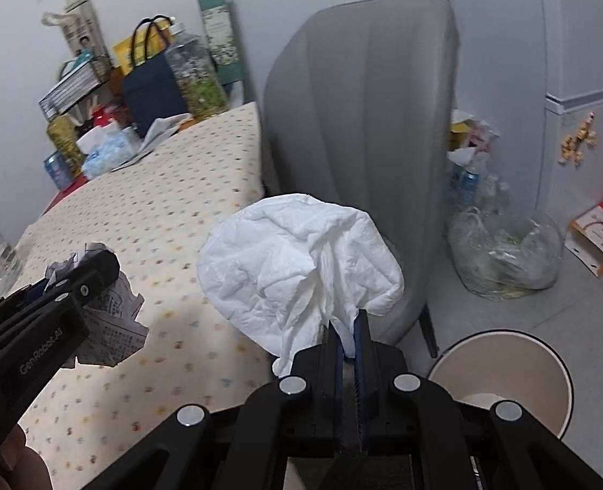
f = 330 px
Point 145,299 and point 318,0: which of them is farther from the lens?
Point 318,0.
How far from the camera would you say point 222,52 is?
Roughly 875 millimetres.
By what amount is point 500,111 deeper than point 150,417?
Roughly 667 millimetres.
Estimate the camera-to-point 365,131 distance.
Roughly 590 millimetres.
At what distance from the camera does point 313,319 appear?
Roughly 121 millimetres.
